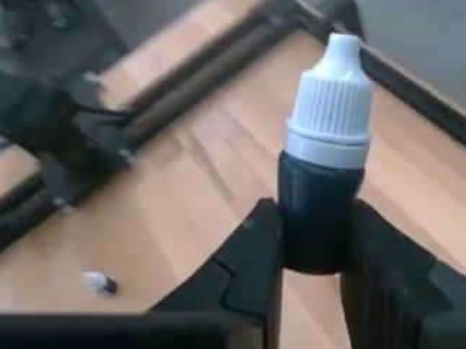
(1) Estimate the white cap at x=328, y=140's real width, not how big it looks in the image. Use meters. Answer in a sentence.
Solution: The span of the white cap at x=328, y=140 from edge to edge is 0.015 meters.
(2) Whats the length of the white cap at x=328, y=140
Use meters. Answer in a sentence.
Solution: The longest side of the white cap at x=328, y=140 is approximately 0.027 meters.
